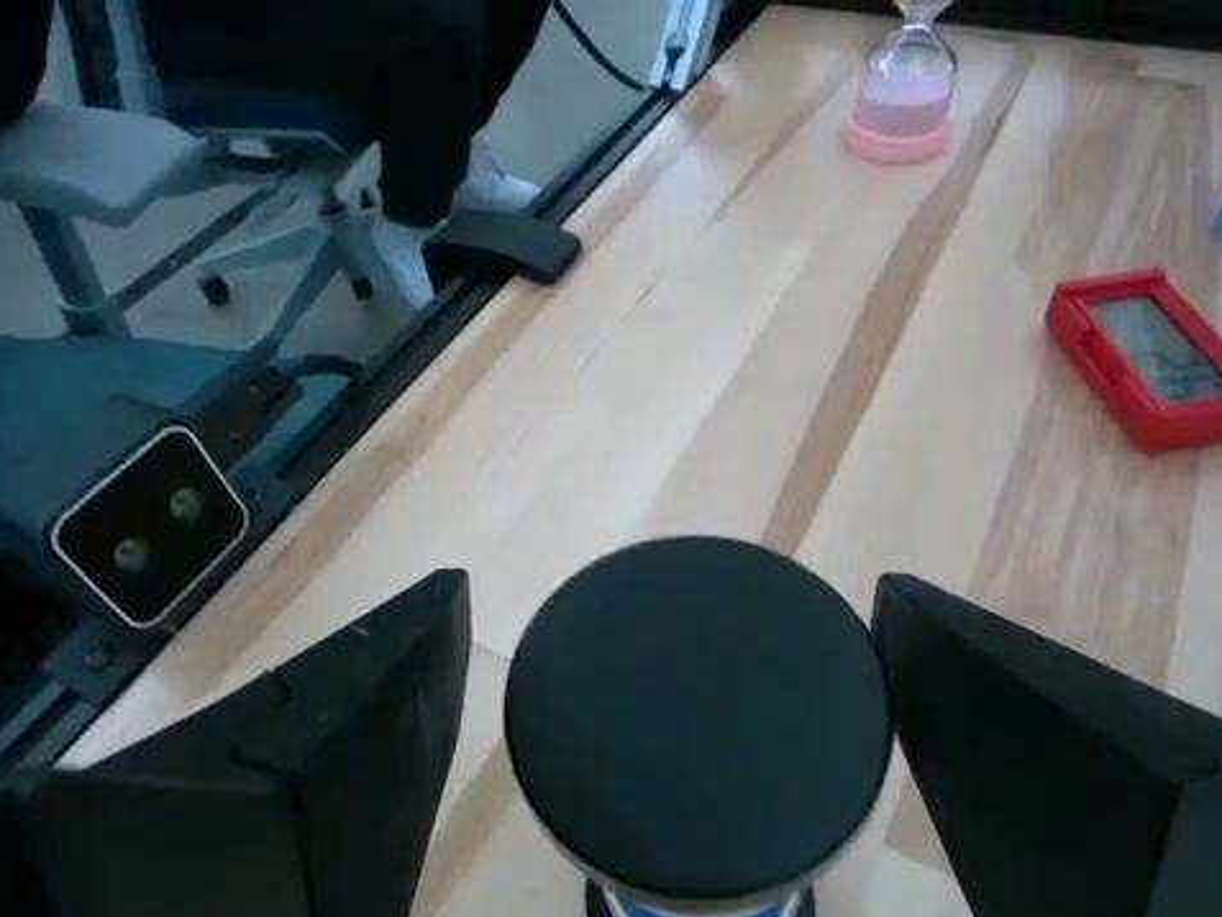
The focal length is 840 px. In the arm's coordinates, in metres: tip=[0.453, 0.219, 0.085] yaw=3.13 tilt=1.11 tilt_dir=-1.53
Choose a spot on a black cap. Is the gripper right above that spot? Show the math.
Black cap: at (700, 723)
Where the gripper would land: (675, 605)
Error right in the picture ≈ 0.002 m
Error up in the picture ≈ -0.020 m
Picture right, in the arm's axes = (cos(yaw), sin(yaw)) = (cos(3.13), sin(3.13)) = (-1.000, 0.012)
Picture up, in the arm's axes = (-sin(yaw), cos(yaw)) = (-0.012, -1.000)
Move = error right · picture right + error up · picture up = 0.002 · (-1.000, 0.012) + (-0.020) · (-0.012, -1.000) = (-0.002, 0.020) m
New position = tip + move = (0.453, 0.219) + (-0.002, 0.020) = (0.451, 0.239) m
Length of the move = √((-0.002)² + 0.020²) = 0.02010 m
Lined up (within 0.02 m)? 0.02010 ≥ 0.02, so no
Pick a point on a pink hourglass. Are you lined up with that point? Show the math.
Pink hourglass: at (905, 83)
Where the gripper would land: (675, 605)
Error right in the picture ≈ 0.109 m
Error up in the picture ≈ 0.276 m
Picture right, in the arm's axes = (cos(yaw), sin(yaw)) = (cos(3.13), sin(3.13)) = (-1.000, 0.012)
Picture up, in the arm's axes = (-sin(yaw), cos(yaw)) = (-0.012, -1.000)
Move = error right · picture right + error up · picture up = 0.109 · (-1.000, 0.012) + 0.276 · (-0.012, -1.000) = (-0.112, -0.275) m
New position = tip + move = (0.453, 0.219) + (-0.112, -0.275) = (0.341, -0.056) m
Length of the move = √((-0.112)² + (-0.275)²) = 0.297 m
Lined up (within 0.02 m)? 0.297 ≥ 0.02, so no
